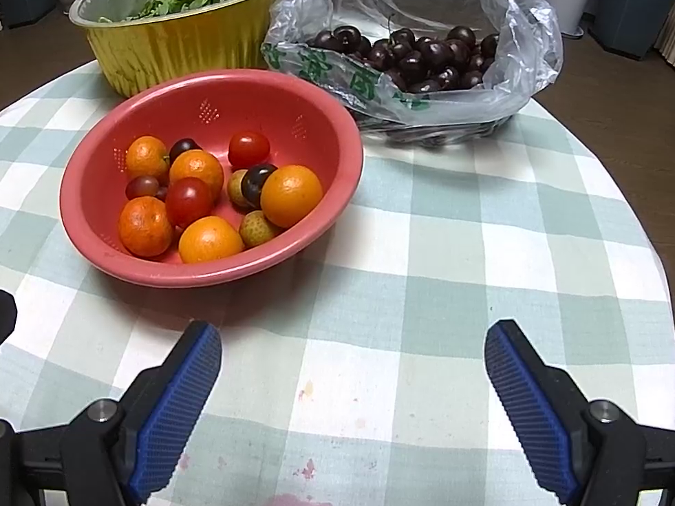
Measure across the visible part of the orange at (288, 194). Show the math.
Physical size: about 3.7 cm
Edges: (265, 216), (312, 172)
Apparent size = sqrt((312 - 265)^2 + (216 - 172)^2) = 64 px
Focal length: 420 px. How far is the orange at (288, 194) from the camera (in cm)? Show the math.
Distance = focal length * physical size / apparent size = 420 * 3.7 / 64 = 24.3 cm
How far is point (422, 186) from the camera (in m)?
0.321
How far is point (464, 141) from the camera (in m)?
0.364
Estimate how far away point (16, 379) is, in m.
0.188
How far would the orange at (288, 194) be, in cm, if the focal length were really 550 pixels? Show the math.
Distance = focal length * physical size / apparent size = 550 * 3.7 / 64 = 31.8 cm
